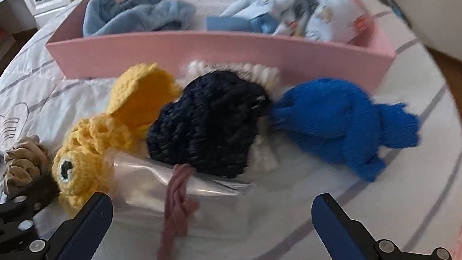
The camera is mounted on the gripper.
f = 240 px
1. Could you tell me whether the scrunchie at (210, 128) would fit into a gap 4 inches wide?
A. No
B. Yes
B.
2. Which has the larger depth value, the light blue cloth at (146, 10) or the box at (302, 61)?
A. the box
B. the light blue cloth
B.
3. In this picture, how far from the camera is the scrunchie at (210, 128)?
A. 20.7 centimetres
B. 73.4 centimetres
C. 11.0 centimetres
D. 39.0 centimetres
C.
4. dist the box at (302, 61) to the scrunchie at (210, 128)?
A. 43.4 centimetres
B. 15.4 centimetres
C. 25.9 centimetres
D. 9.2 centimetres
D.
